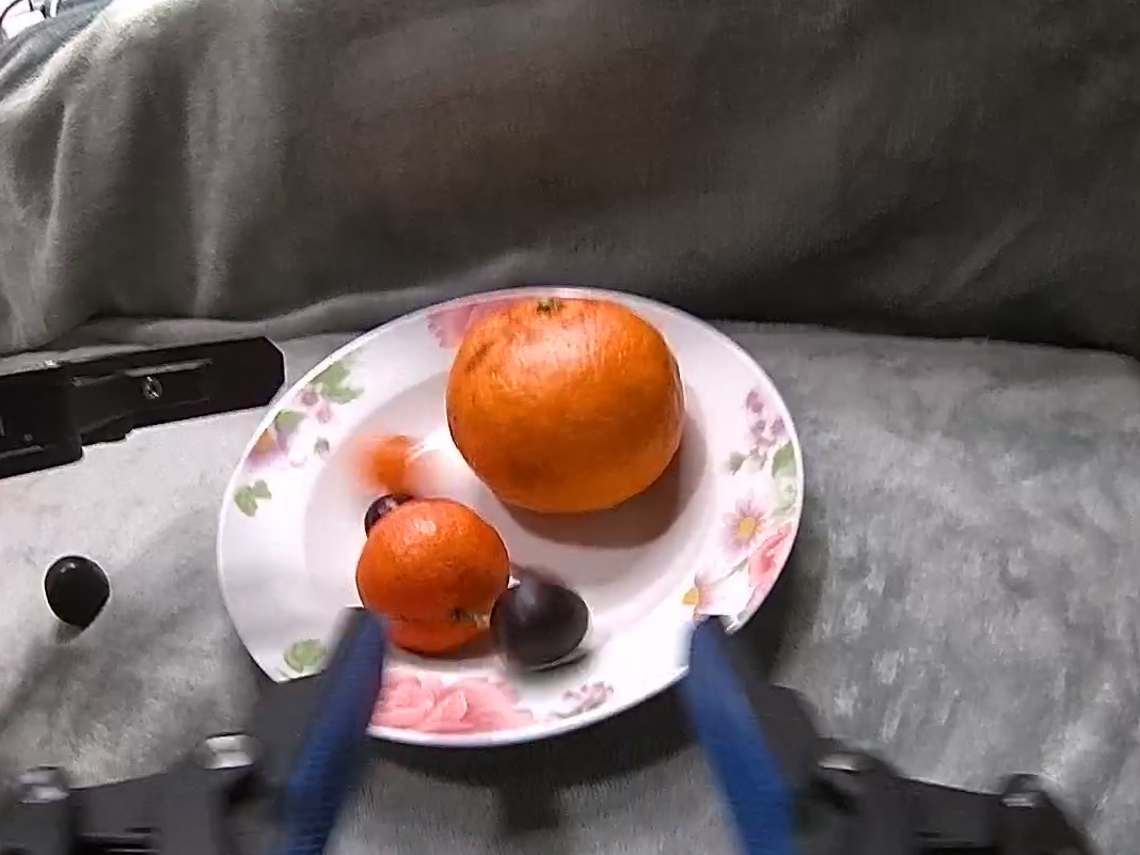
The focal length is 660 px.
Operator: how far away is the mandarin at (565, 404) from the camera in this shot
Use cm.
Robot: 17.1cm
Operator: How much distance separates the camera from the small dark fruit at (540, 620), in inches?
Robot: 5.9in
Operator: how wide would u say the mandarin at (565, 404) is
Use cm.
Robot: 6.8cm
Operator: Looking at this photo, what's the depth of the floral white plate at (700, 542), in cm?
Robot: 17.7cm
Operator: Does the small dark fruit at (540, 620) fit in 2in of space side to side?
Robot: Yep
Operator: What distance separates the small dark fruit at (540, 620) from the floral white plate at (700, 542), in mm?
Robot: 54mm
